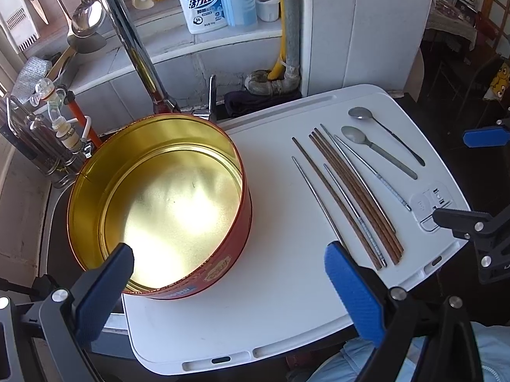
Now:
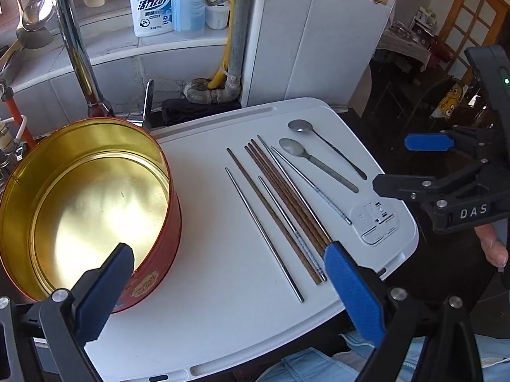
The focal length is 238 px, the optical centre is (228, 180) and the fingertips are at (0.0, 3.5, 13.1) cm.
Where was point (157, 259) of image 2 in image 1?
[231, 245]
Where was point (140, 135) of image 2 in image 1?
[209, 128]
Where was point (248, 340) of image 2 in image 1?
[306, 325]
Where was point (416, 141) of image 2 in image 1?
[474, 136]
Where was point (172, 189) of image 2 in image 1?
[245, 178]
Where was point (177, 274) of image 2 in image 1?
[246, 259]
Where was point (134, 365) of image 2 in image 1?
[200, 347]
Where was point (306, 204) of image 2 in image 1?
[369, 191]
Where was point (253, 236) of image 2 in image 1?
[319, 223]
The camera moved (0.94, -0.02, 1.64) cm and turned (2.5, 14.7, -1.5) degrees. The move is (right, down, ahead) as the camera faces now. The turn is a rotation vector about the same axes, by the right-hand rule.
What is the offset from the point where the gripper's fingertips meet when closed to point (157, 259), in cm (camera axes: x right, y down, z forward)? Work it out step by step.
Same point in image 1: (231, 245)
Lens distortion: small
With the camera's turn undone = (231, 245) rotated by (-2.5, -14.7, 1.5) degrees = (166, 258)
Disparity in x = 166 − 157 = 9 px, too small to triangulate
Depth ≈ 23.0 cm
Right of the camera ≈ -7.3 cm
Down from the camera ≈ 8.3 cm
From the fingertips = (right, down, depth) − fingertips = (-7.3, 8.3, 23.0) − (0.0, 3.5, 13.1) = (-7.3, 4.8, 9.9) cm
Between the fingers? no
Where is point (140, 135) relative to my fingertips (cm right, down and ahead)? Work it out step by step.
Same point in image 1: (209, 128)
Lens distortion: small
With the camera's turn undone = (209, 128) rotated by (-2.5, -14.7, 1.5) degrees = (147, 135)
Disparity in x = 147 − 140 = 7 px, too small to triangulate
Depth ≈ 30.8 cm
Right of the camera ≈ -12.0 cm
Down from the camera ≈ -6.1 cm
From the fingertips = (right, down, depth) − fingertips = (-12.0, -6.1, 30.8) − (0.0, 3.5, 13.1) = (-12.0, -9.6, 17.7) cm
Between the fingers? no
